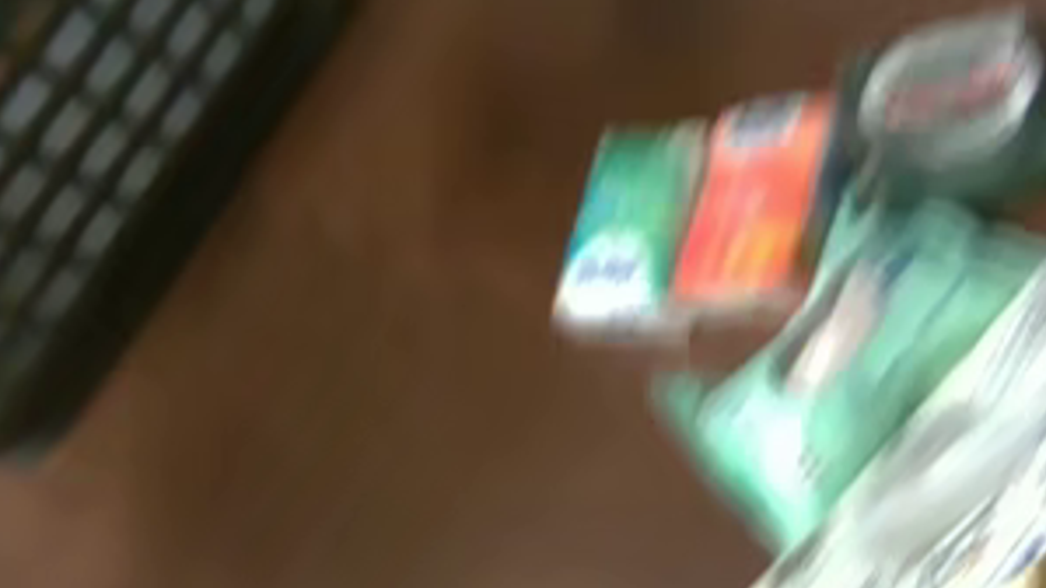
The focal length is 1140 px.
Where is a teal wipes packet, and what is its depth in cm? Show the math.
Pixel: (925, 271)
Opposite edges: (711, 478), (986, 224)
Size in pixels = √((986 - 711)² + (478 - 224)²) = 374 px
Actual size ≈ 12.2 cm
Distance from the camera = focal length · actual size / size in pixels = 1140 · 12.2 / 374 = 37.2 cm
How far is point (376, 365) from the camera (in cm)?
50.6
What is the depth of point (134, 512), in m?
0.550
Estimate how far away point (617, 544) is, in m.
0.406
